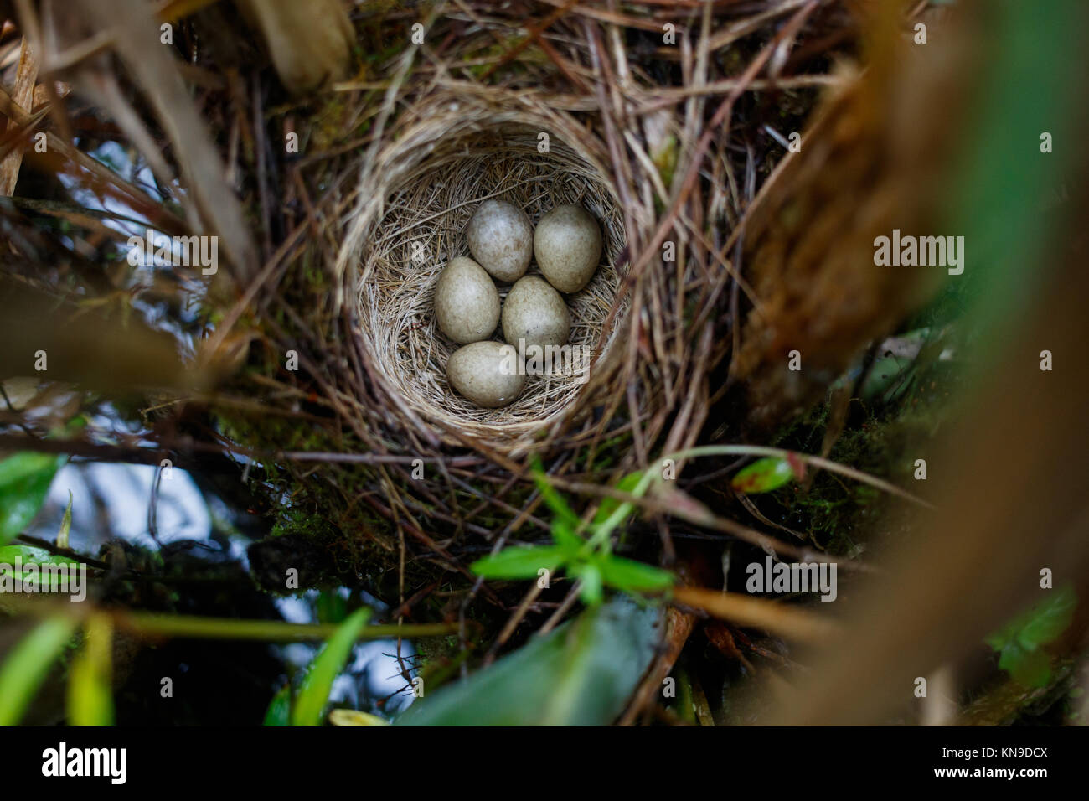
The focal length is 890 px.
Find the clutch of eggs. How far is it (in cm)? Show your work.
Position in the image: (522, 302)
Opposite edges: (458, 394), (559, 206)
Span in pixels = √((559 − 458)² + (394 − 206)²) = 213 px
Actual span ≈ 4.7 cm
Depth = focal length × actual span ÷ span in pixels = 890 × 4.7 ÷ 213 = 19.6 cm
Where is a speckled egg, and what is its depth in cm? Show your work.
Position in the image: (567, 246)
Opposite edges: (566, 205), (569, 291)
Span in pixels = √((569 − 566)² + (291 − 205)²) = 86 px
Actual span ≈ 1.9 cm
Depth = focal length × actual span ÷ span in pixels = 890 × 1.9 ÷ 86 = 19.7 cm
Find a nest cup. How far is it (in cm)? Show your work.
Position in the image: (435, 235)
Opposite edges: (461, 437), (480, 111)
Span in pixels = √((480 − 461)² + (437 − 111)²) = 327 px
Actual span ≈ 7.0 cm
Depth = focal length × actual span ÷ span in pixels = 890 × 7.0 ÷ 327 = 19.1 cm
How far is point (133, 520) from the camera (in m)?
0.175
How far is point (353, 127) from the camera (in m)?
0.148
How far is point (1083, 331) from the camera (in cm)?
9.0
